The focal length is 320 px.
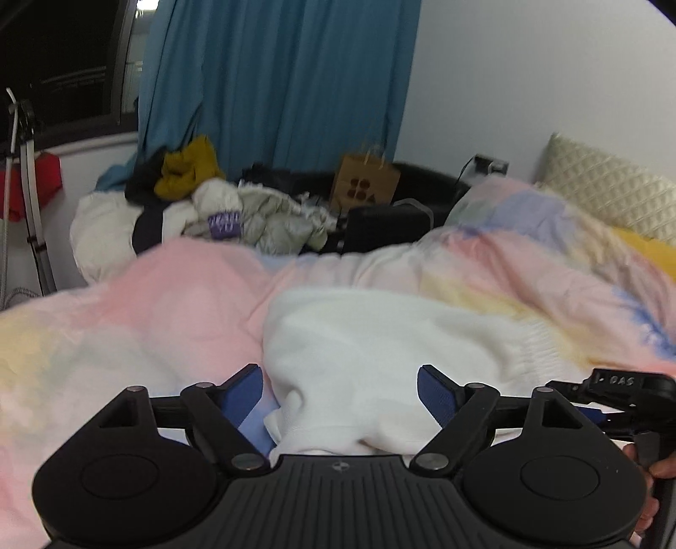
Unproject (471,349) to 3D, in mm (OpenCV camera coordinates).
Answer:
(169, 72, 383)

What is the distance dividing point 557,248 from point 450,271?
0.34 metres

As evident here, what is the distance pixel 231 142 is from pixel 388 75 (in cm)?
104.5

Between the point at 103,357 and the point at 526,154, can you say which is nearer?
the point at 103,357

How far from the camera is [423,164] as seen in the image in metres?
1.67

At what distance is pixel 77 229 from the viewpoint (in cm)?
81.6

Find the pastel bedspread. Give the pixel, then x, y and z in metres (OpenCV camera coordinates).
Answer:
[169,304], at (-0.262, 0.017, 0.429)

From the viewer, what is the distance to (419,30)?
136.2 cm

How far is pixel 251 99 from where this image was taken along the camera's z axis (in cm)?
129.0

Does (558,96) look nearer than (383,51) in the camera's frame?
Yes

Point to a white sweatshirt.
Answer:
[380,338]

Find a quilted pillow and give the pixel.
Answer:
[608,190]

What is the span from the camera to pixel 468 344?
38.8 centimetres

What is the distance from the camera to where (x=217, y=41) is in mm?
1026

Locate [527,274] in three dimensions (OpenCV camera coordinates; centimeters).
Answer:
(42.1, -4.2, 62.6)

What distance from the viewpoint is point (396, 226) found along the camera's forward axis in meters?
1.18

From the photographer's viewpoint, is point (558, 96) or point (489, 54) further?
point (489, 54)

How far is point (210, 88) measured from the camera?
1.15 m

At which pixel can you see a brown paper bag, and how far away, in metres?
(363,186), 1.556 metres

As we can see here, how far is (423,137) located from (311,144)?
637mm

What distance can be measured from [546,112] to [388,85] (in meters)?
1.00
